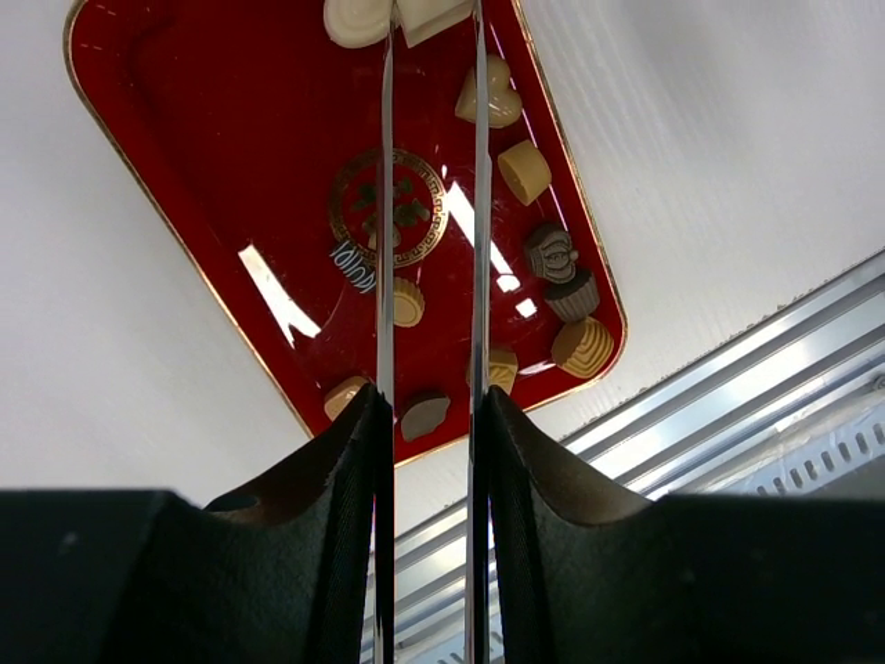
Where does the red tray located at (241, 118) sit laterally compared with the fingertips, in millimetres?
Around 83 mm to the left.

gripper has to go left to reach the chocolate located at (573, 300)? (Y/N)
N

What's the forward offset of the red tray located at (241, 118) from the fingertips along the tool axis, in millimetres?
Approximately 139 mm.

